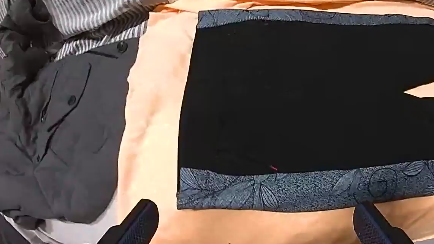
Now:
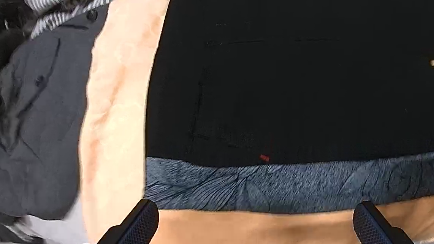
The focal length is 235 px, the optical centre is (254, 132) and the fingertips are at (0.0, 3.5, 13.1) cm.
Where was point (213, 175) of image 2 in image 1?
[235, 181]
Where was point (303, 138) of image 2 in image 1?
[303, 153]
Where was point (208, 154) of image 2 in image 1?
[230, 165]
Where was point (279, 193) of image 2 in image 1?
[285, 194]
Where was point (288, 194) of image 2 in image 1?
[292, 194]
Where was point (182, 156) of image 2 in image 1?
[210, 166]
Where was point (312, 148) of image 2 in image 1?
[313, 160]
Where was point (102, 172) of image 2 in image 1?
[138, 181]
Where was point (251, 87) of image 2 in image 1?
[263, 115]
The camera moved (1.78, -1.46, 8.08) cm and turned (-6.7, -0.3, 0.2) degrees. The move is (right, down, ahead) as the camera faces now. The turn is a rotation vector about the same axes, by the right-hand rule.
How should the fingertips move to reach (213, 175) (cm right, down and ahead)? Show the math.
In image 1: (235, 181)
Lens distortion: small
With the camera's turn undone = (235, 181) rotated by (6.7, 0.3, -0.2) degrees = (237, 153)
Parallax in x = 237 − 213 = 24 px
Pixels from centre = 237 − 254 = -17 px
Depth = (focal length × move right − pixels from centre × move ahead) ÷ parallax = (235 × 1.78 − (-17) × 8.08) ÷ 24 = (418.3 − (-137.36)) ÷ 24 = 555.66 ÷ 24 = 23.2 cm
Right of the camera ≈ -4.2 cm
Down from the camera ≈ 4.3 cm
From the fingertips = (right, down, depth) − fingertips = (-4.2, 4.3, 23.2) − (0.0, 3.5, 13.1) = (-4.2, 0.8, 10.1) cm
Would closing now pinch that exact spot? no
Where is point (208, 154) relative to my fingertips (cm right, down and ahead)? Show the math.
In image 1: (230, 165)
Lens distortion: small
With the camera's turn undone = (230, 165) rotated by (6.7, 0.3, -0.2) degrees = (232, 137)
Parallax in x = 232 − 208 = 24 px
Pixels from centre = 232 − 254 = -22 px
Depth = (focal length × move right − pixels from centre × move ahead) ÷ parallax = (235 × 1.78 − (-22) × 8.08) ÷ 24 = (418.3 − (-177.76)) ÷ 24 = 596.06 ÷ 24 = 24.8 cm
Right of the camera ≈ -5.0 cm
Down from the camera ≈ 2.4 cm
From the fingertips = (right, down, depth) − fingertips = (-5.0, 2.4, 24.8) − (0.0, 3.5, 13.1) = (-5.0, -1.1, 11.7) cm
Would closing now pinch that exact spot? no
